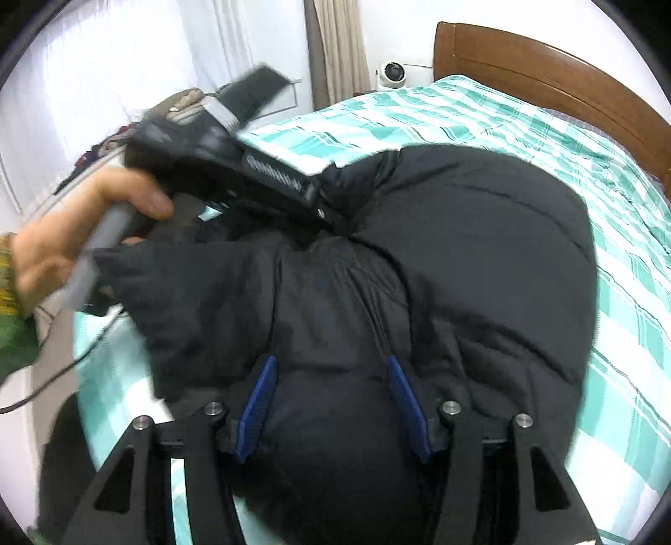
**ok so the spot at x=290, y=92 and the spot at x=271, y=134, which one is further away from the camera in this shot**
the spot at x=290, y=92

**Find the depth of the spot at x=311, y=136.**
approximately 19.4 inches

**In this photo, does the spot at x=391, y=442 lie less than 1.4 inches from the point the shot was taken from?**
no

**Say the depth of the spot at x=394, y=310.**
approximately 4.8 inches

